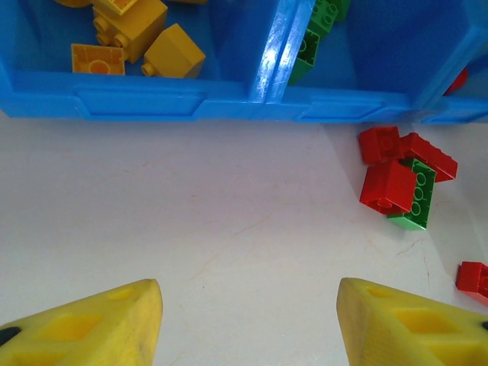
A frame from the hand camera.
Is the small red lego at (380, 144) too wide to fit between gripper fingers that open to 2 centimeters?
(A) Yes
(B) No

(A)

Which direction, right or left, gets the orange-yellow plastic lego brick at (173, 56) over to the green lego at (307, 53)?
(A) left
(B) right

(B)

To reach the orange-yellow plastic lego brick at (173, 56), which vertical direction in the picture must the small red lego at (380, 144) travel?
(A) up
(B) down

(A)

